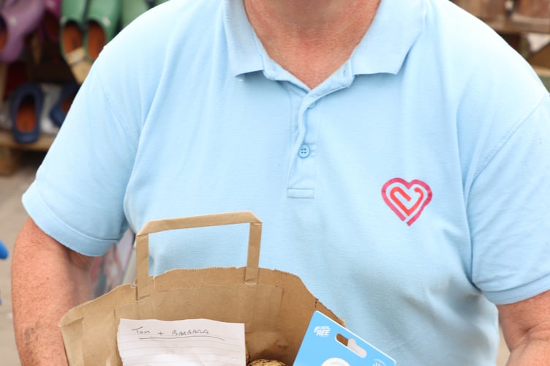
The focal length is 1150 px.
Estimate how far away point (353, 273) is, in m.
1.194
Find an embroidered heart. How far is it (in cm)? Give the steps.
Position in the image: (407, 198)
Edge pixels: (382, 187), (425, 206)
Size in pixels = sqrt((425 - 382)**2 + (206 - 187)**2) = 47 px
Actual size ~ 4.8 cm
Depth = focal length * actual size / size in pixels = 1150 * 4.8 / 47 = 117.4 cm
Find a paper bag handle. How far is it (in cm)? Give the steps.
Position in the image: (195, 222)
Edge pixels: (135, 253), (261, 231)
Size in pixels = sqrt((261 - 135)**2 + (253 - 231)**2) = 128 px
Actual size ~ 11.6 cm
Depth = focal length * actual size / size in pixels = 1150 * 11.6 / 128 = 104.2 cm
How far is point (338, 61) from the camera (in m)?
1.235
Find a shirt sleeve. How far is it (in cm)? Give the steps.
Position in the image: (85, 172)
Edge pixels: (71, 248), (107, 58)
Size in pixels = sqrt((107 - 71)**2 + (248 - 58)**2) = 193 px
Actual size ~ 21.5 cm
Depth = focal length * actual size / size in pixels = 1150 * 21.5 / 193 = 128.1 cm
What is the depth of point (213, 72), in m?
1.253
